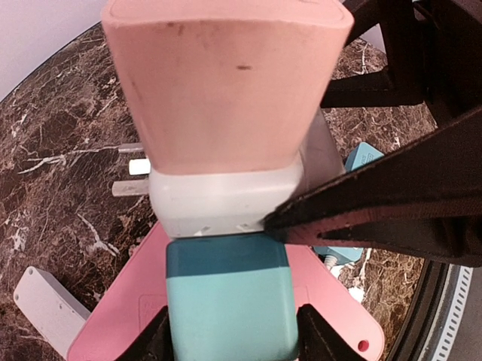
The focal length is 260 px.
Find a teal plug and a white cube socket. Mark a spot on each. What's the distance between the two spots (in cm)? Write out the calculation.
Teal plug: at (227, 301), depth: about 7.2 cm
White cube socket: at (227, 198), depth: about 6.5 cm
Difference in the image plane: about 3.2 cm
Depth difference = 7.2 - 6.5 = 0.7 cm
Distance = sqrt(difference in the image plane^2 + depth difference^2) = sqrt(3.2^2 + 0.7^2) = 3.3 cm
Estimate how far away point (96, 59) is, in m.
0.36
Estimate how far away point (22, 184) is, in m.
0.26
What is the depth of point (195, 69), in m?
0.04
